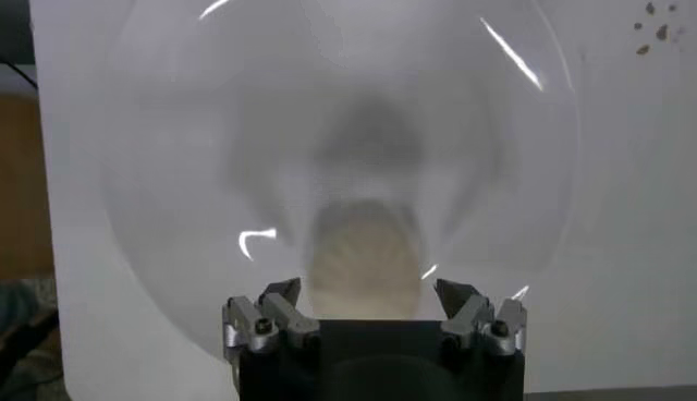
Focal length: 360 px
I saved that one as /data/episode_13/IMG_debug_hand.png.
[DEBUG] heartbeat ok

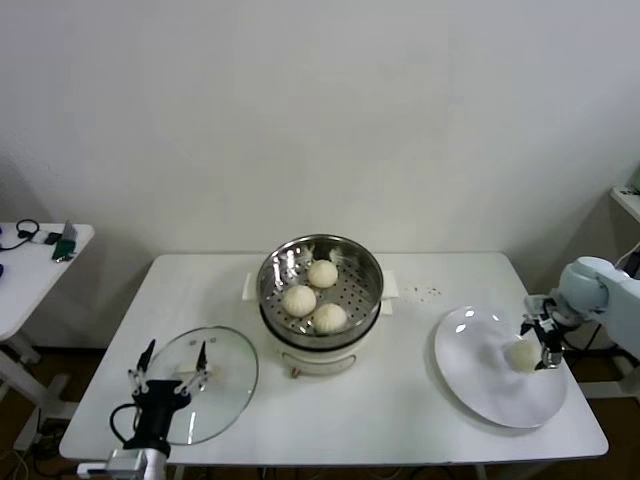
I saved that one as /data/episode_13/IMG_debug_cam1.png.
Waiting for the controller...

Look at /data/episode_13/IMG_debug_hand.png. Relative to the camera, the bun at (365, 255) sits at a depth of 261 millimetres.
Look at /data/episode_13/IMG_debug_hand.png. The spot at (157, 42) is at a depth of 224 millimetres.
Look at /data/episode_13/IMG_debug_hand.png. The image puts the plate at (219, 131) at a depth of 247 millimetres.
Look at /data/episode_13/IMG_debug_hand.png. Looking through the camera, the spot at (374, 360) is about 139 millimetres away.
